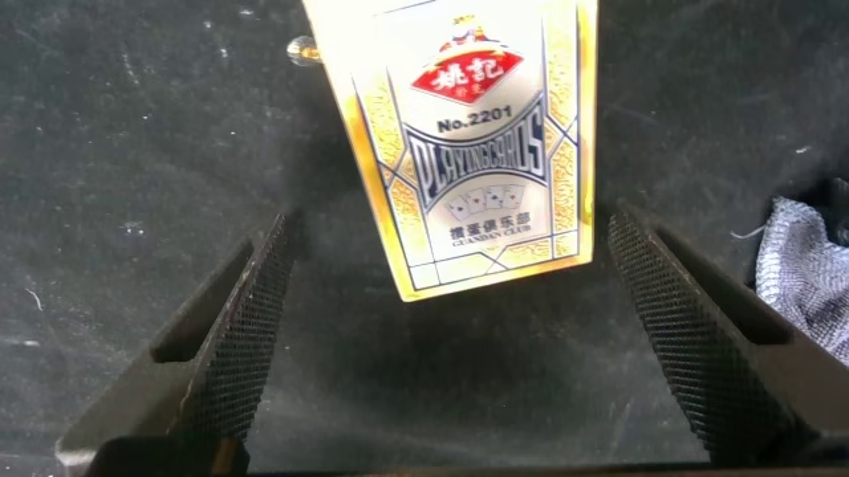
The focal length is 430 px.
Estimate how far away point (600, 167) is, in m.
0.133
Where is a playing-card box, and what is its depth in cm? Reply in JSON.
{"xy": [463, 133], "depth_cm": 10.2}
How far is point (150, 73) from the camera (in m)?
0.106
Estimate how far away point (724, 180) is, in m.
0.140
